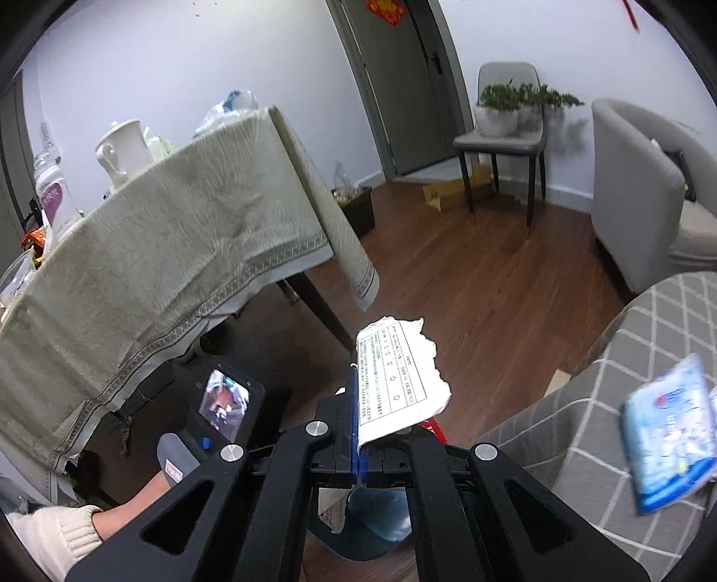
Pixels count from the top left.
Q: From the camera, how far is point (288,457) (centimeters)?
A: Roughly 6.7cm from the viewpoint.
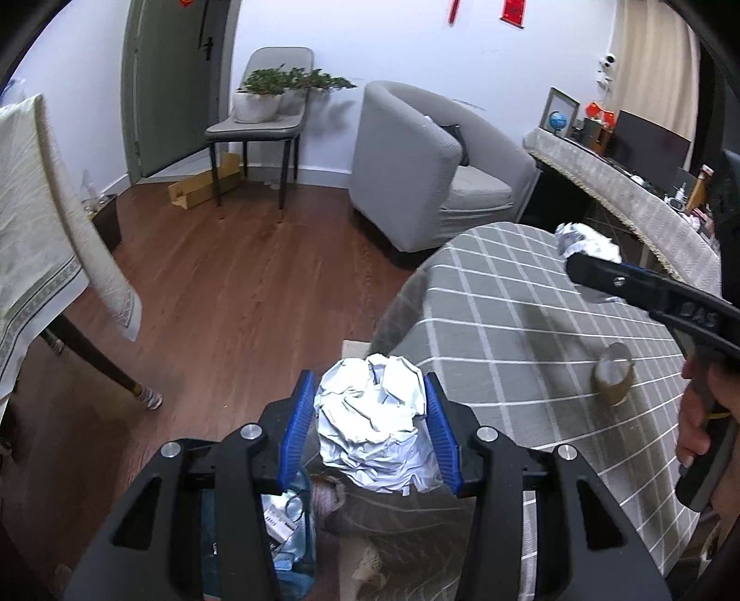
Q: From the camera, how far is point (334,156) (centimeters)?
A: Roughly 142.9cm from the viewpoint.
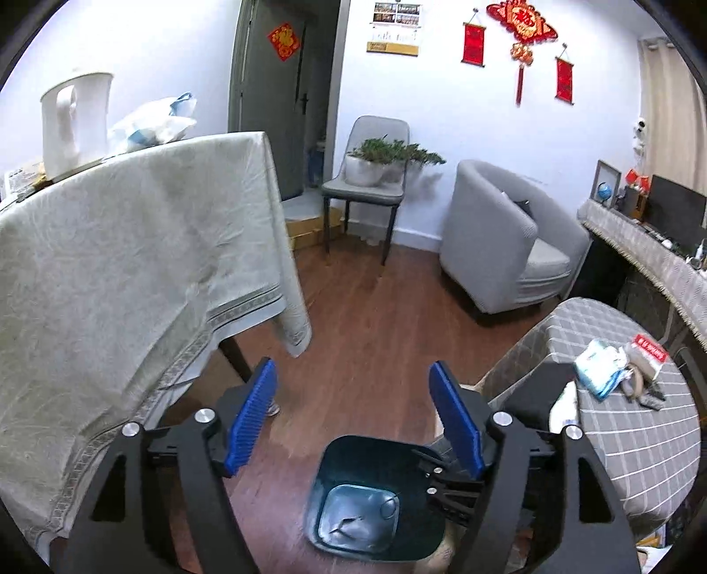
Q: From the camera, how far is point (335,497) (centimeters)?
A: Roughly 53.4cm from the viewpoint.
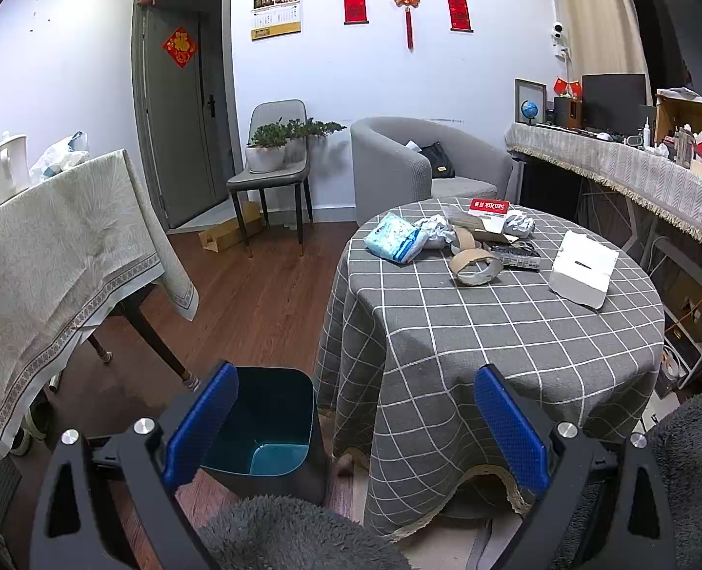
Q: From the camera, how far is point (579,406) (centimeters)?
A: Roughly 17.7cm from the viewpoint.
